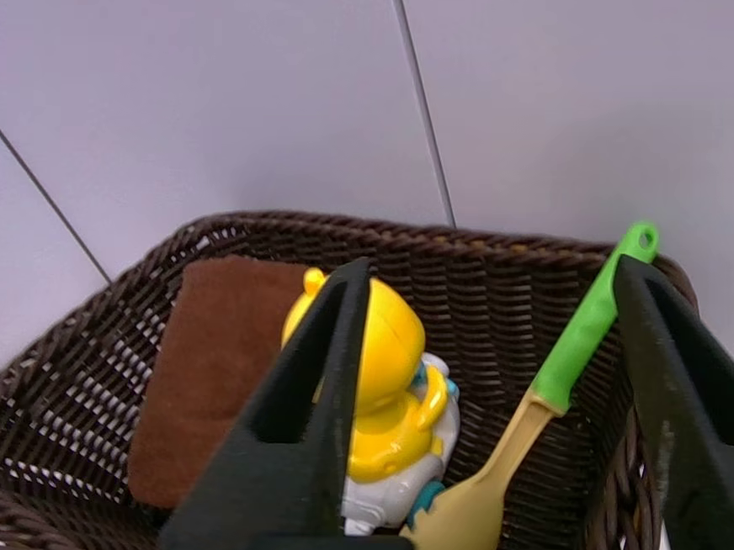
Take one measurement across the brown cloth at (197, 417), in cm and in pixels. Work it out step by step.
True size ≈ 13.9 cm
Endpoints: (168, 508), (250, 259)
Size in pixels = √((250 − 168)² + (508 − 259)²) = 262 px
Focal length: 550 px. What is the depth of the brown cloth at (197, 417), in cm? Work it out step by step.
Distance from the camera = focal length × true size ÷ size in pixels = 550 × 13.9 ÷ 262 = 29.2 cm
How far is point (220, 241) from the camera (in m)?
0.352
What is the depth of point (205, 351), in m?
0.295
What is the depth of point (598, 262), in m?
0.237
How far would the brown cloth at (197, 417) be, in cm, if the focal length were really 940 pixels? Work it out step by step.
Distance from the camera = focal length × true size ÷ size in pixels = 940 × 13.9 ÷ 262 = 49.9 cm
